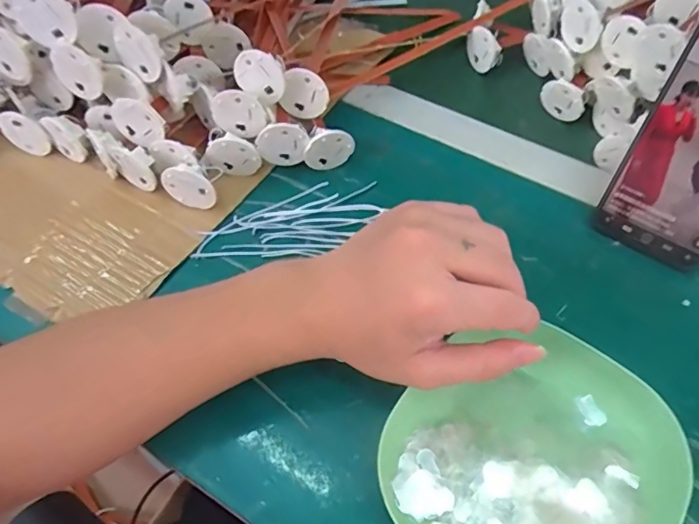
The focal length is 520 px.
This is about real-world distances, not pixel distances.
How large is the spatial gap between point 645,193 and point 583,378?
137 millimetres

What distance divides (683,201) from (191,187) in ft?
1.092

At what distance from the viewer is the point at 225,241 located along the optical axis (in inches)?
14.85

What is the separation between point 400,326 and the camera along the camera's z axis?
0.229 metres

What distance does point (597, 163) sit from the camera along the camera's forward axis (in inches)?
15.80

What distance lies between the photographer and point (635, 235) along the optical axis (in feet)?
1.129

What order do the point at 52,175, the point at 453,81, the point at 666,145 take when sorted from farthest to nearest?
the point at 453,81 → the point at 52,175 → the point at 666,145

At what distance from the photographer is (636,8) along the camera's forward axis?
40.3 cm

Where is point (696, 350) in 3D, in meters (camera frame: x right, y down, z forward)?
(0.221, 0.057, 0.312)

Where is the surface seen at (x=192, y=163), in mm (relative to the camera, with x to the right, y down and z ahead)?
(-107, -68, 365)

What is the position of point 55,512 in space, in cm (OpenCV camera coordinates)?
(-23.1, 19.8, 43.0)

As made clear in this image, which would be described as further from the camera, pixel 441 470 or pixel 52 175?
pixel 52 175

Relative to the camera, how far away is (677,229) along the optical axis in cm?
33.0

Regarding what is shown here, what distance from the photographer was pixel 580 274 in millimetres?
342

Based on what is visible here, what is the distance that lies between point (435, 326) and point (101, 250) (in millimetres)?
258

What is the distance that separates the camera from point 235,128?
1.283 ft

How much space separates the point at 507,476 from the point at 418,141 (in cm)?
25.3

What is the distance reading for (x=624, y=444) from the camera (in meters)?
0.273

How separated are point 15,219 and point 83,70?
151 millimetres

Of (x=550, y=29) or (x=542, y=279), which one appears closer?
(x=542, y=279)

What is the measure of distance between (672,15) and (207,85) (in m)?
0.359

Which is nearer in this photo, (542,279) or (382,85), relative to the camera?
(542,279)

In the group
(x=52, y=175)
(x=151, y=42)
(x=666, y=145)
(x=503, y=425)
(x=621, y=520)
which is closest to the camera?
(x=621, y=520)
